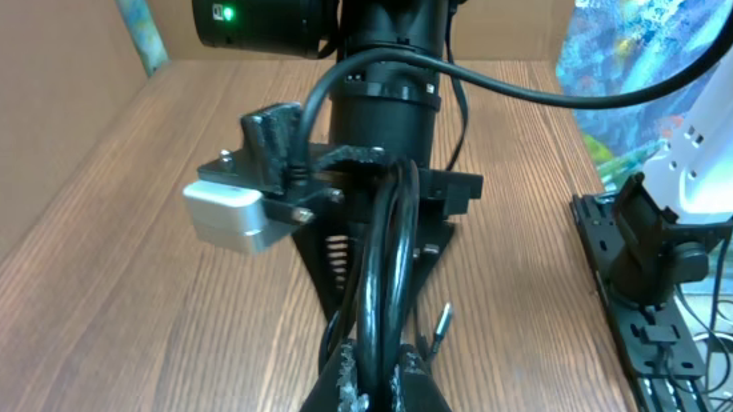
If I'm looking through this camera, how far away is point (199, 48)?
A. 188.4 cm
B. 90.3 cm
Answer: B
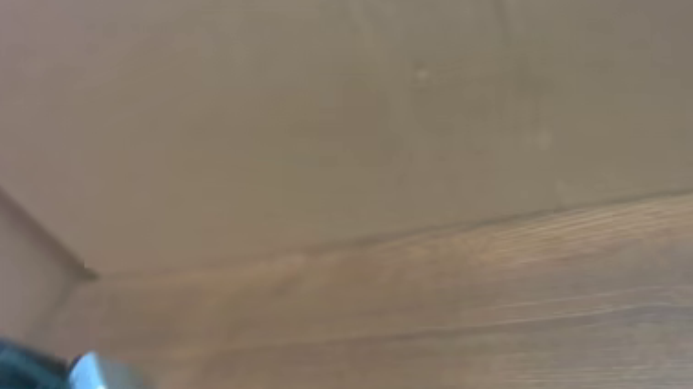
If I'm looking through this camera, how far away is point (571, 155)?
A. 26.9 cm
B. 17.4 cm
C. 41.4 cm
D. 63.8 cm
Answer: D
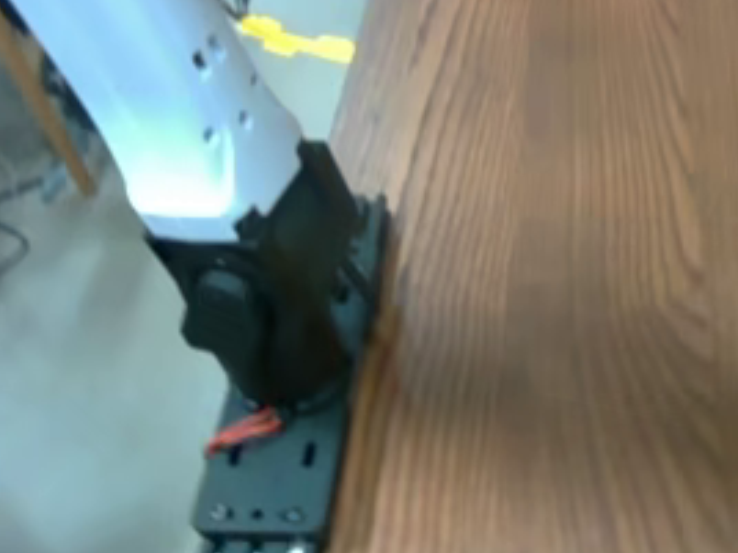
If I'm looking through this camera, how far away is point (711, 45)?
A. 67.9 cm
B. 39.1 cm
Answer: A
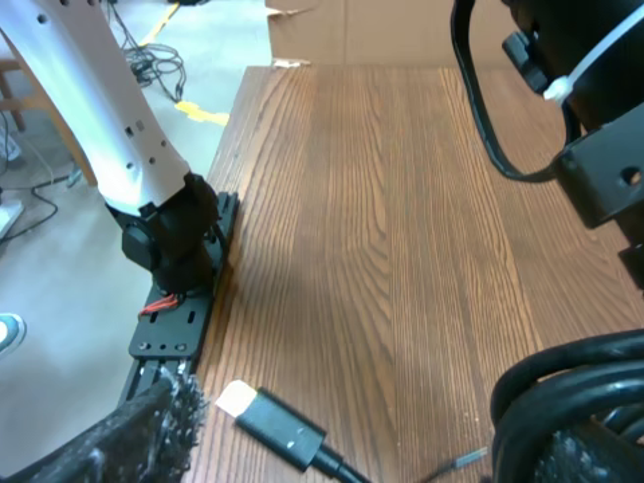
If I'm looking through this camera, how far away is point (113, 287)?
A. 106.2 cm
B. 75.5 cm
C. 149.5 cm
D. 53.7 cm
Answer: C
